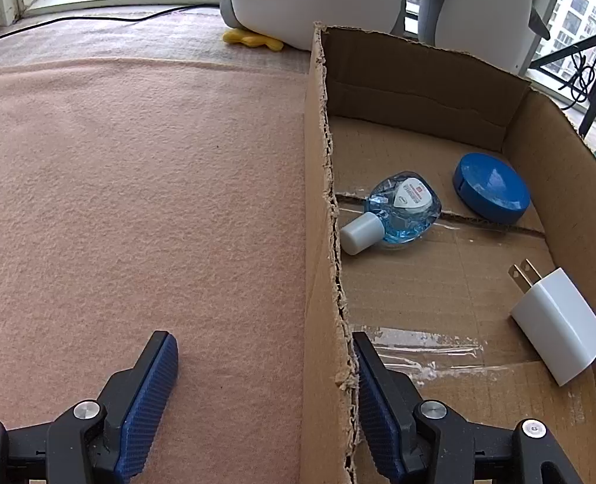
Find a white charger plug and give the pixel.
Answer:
(559,325)

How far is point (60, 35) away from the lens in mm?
283

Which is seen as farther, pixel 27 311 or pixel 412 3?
pixel 412 3

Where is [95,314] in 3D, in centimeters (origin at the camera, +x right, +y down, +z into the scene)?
(-7.8, 2.8, 12.2)

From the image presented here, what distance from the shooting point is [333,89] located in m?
0.214

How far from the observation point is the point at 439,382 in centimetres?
12.8

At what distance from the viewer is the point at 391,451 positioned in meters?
0.072

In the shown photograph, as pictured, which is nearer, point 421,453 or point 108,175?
point 421,453

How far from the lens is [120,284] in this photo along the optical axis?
0.132 m

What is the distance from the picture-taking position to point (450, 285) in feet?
0.522

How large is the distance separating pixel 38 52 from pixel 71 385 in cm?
33.7

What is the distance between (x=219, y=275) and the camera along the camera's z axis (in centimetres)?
14.4

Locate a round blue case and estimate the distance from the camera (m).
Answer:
[492,189], 0.181 m

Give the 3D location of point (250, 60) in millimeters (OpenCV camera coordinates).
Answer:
(-37, -153, 276)

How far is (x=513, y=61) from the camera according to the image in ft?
1.065

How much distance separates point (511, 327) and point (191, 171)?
7.02 inches

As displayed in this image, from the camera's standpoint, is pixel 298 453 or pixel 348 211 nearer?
pixel 298 453

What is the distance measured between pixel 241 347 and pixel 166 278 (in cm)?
4.2

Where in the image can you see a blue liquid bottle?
(402, 209)

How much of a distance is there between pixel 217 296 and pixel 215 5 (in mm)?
376
